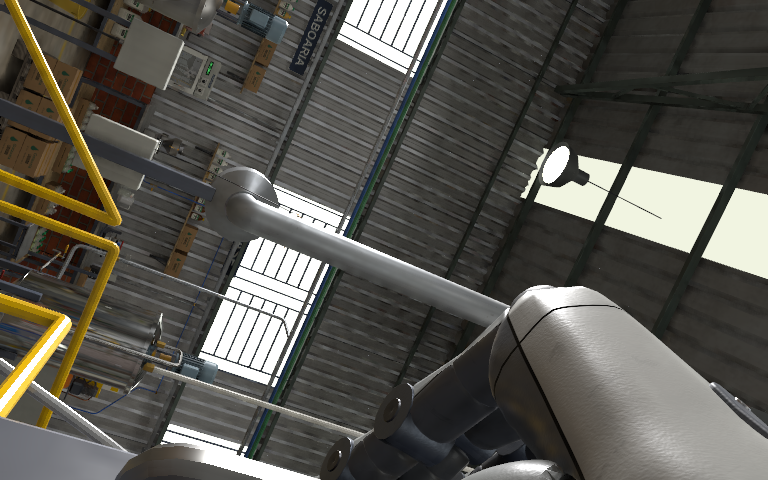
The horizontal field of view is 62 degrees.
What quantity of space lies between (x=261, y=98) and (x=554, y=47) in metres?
3.971

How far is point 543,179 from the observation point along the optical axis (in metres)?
6.509

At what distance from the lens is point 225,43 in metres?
7.676

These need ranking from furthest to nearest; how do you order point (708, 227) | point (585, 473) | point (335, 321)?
point (335, 321) > point (708, 227) > point (585, 473)

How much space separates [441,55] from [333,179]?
2.129 m

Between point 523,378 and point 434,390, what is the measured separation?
39 millimetres

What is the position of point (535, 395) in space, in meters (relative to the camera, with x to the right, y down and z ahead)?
(0.027, 0.027, 0.112)

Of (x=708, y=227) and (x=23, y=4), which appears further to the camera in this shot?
(x=708, y=227)

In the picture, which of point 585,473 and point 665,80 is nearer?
point 585,473

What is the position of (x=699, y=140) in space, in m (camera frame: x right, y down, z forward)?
(3.388, -1.068, 6.842)

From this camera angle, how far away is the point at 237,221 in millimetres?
3395

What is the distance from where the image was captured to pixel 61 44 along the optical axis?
19.989ft

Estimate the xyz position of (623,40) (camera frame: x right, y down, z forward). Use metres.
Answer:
(3.128, -2.605, 8.320)

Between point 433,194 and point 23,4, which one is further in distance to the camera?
point 433,194

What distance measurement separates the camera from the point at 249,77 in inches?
298.27

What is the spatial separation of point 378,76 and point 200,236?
10.036ft

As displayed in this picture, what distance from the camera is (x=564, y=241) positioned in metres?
7.981

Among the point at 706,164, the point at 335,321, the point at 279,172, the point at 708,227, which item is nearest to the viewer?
the point at 708,227

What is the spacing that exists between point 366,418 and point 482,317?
5.737 m

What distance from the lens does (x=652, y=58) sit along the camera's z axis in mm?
7783

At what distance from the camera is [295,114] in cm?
804.4

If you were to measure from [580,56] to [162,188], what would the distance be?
5798 millimetres

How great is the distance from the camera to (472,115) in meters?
8.614
